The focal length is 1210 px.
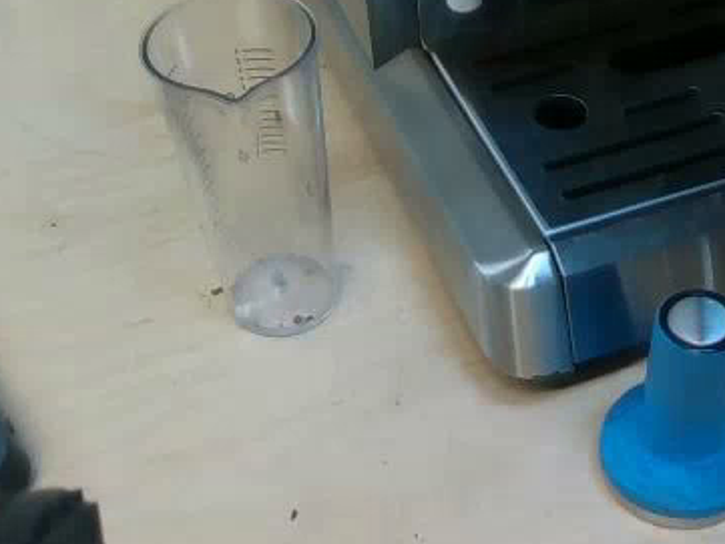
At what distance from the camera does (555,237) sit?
1.244ft

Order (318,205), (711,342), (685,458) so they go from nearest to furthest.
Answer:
(711,342)
(685,458)
(318,205)

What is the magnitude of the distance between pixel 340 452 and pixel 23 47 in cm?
28.4

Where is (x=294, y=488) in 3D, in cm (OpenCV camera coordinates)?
(-2.2, 7.0, 39.2)

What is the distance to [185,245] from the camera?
47.6cm

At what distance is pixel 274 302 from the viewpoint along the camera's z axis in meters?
0.427

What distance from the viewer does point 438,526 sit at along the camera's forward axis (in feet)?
1.232

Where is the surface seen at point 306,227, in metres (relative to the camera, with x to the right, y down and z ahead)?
(-0.019, -0.015, 0.411)

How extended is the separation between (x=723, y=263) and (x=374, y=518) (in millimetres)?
139

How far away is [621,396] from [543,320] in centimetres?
3.8

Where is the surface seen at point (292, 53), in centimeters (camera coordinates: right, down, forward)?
(-2.2, -6.9, 38.9)

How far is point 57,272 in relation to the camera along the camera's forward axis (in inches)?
18.61

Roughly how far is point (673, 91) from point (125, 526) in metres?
0.236

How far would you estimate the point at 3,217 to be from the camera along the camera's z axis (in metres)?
0.497

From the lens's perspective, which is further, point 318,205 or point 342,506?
point 318,205

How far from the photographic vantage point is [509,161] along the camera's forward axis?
40.5 centimetres

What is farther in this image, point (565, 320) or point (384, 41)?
point (384, 41)

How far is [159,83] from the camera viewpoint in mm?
361

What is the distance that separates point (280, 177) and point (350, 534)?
114 mm

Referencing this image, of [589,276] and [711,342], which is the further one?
[589,276]

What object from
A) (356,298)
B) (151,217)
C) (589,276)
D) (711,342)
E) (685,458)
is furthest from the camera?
(151,217)

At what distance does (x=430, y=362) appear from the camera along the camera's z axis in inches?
16.62

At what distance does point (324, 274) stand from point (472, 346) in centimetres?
5.9
